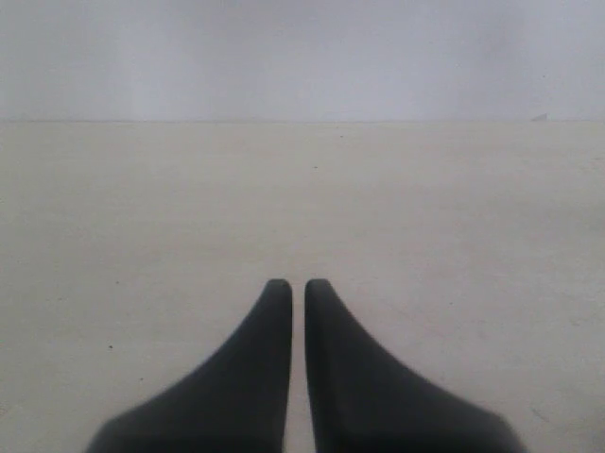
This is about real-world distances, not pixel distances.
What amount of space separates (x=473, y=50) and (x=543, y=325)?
425mm

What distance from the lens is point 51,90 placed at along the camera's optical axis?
0.671 m

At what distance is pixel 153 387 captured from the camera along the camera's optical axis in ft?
1.008

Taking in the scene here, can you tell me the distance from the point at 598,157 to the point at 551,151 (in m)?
0.053

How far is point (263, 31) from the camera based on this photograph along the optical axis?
0.627 metres

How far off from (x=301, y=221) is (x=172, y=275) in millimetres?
136

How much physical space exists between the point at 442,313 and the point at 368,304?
2.23 inches

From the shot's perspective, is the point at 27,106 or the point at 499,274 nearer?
the point at 499,274

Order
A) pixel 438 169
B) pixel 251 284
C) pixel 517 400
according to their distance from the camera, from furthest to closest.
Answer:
1. pixel 438 169
2. pixel 251 284
3. pixel 517 400

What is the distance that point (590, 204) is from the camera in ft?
1.609

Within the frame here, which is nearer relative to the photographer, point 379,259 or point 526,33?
point 379,259

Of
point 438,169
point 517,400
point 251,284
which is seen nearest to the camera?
point 517,400

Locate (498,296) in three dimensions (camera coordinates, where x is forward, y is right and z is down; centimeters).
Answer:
(37.4, 15.8, 7.3)

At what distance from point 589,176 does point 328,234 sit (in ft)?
1.071

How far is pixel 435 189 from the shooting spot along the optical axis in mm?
519

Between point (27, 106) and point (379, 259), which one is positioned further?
point (27, 106)

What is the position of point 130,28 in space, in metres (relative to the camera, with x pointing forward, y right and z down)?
(0.623, -0.226, -0.235)

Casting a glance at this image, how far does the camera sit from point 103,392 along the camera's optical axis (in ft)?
1.000

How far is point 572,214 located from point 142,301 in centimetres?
41.7

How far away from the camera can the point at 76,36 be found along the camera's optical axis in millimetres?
628

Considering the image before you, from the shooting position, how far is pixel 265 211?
48.3 centimetres

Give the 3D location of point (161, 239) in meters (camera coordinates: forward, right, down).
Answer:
(0.443, -0.133, 0.032)

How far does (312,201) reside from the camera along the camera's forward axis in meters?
0.498
